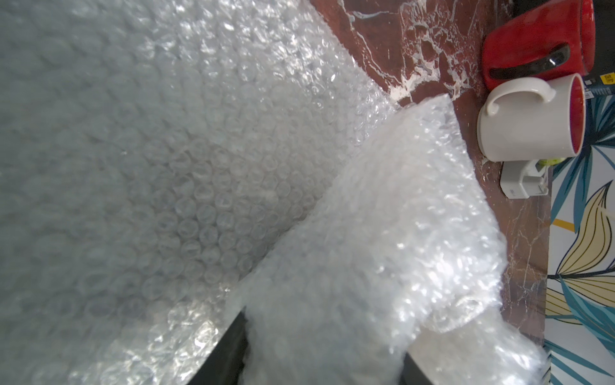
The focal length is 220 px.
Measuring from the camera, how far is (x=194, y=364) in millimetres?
119

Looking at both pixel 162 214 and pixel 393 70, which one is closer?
pixel 162 214

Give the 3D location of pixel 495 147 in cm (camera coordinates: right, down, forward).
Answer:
(24.8, -5.4, 28.2)

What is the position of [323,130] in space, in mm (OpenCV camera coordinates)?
(13, -42, 157)

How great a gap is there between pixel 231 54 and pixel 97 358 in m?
0.15

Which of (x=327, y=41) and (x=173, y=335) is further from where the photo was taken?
(x=327, y=41)

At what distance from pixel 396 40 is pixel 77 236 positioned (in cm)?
26.2

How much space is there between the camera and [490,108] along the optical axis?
0.27 metres

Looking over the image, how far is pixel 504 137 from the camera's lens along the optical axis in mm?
268

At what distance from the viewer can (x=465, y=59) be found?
0.892 ft

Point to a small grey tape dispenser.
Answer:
(522, 180)

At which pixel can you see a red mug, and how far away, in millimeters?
(532,50), 241 millimeters

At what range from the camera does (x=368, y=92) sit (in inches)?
7.24

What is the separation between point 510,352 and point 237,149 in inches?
5.99

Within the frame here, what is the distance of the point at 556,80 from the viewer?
0.770ft

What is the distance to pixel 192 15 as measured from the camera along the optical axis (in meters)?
0.11

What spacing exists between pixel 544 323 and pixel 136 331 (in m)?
0.79

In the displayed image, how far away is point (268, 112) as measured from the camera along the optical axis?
132 millimetres

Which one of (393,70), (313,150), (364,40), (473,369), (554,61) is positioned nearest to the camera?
(473,369)
